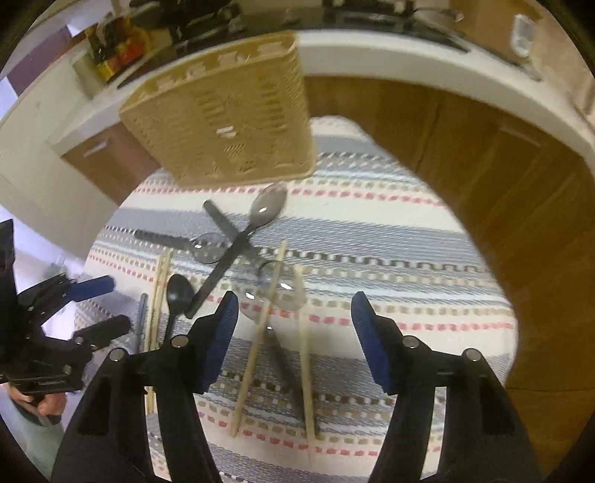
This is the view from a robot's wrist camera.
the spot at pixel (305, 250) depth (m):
0.215
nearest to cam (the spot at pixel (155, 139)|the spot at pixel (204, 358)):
spot at pixel (204, 358)
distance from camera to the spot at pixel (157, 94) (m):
0.135
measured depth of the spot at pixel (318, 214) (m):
0.228
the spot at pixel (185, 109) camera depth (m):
0.157
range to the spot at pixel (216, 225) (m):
0.246
